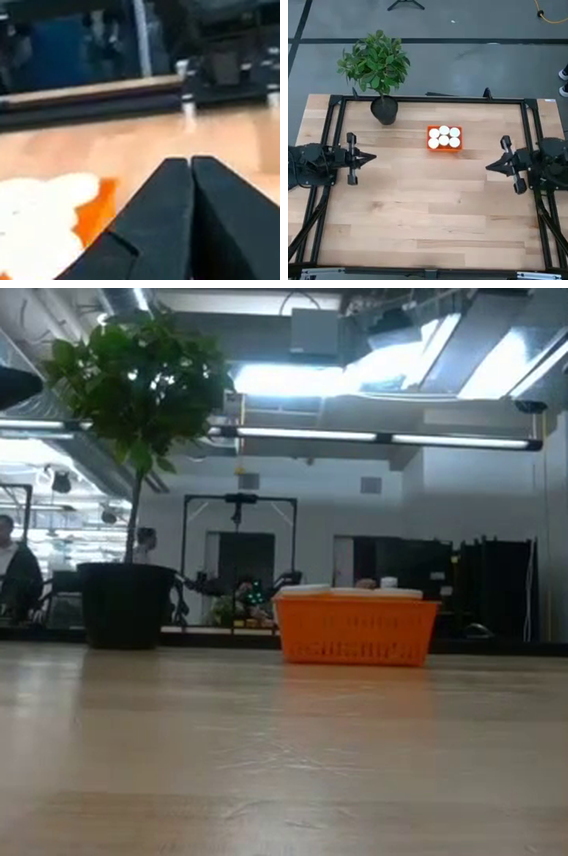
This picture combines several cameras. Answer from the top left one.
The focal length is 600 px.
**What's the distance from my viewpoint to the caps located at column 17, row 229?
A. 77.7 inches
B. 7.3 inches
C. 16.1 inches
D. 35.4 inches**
C

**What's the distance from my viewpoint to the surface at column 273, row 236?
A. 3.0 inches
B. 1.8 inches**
A

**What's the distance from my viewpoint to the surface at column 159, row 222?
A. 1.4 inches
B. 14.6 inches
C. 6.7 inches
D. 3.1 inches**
D

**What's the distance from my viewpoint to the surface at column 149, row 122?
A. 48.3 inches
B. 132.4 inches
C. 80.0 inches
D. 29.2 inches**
D

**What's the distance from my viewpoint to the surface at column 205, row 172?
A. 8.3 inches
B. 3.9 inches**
B

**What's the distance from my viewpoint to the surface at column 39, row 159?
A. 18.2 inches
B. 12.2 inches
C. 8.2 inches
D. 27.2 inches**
D

